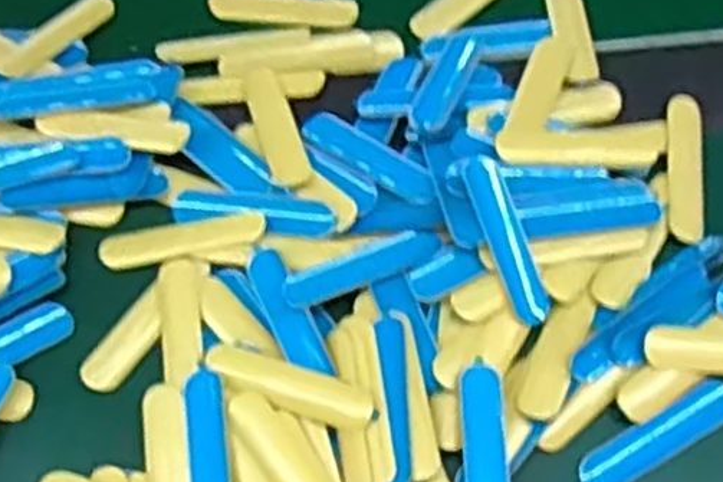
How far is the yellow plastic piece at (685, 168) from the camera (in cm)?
39.2
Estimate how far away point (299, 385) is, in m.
0.349
